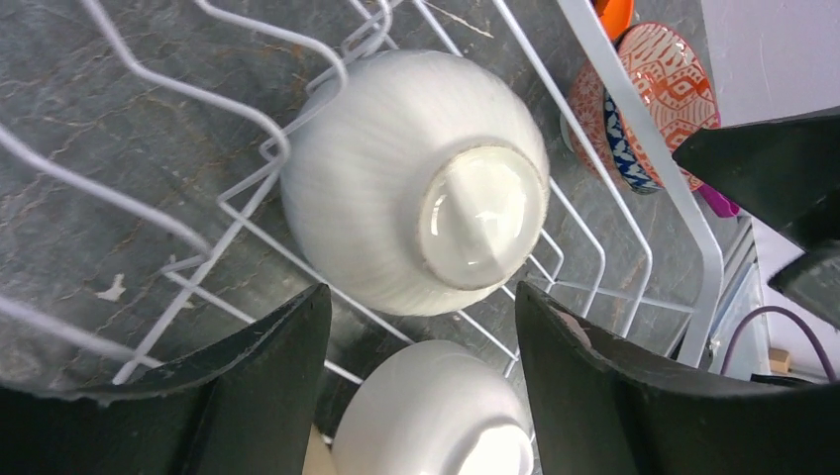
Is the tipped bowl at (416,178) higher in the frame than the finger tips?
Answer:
yes
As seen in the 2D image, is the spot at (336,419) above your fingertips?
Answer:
no
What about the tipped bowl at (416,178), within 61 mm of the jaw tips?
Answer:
yes
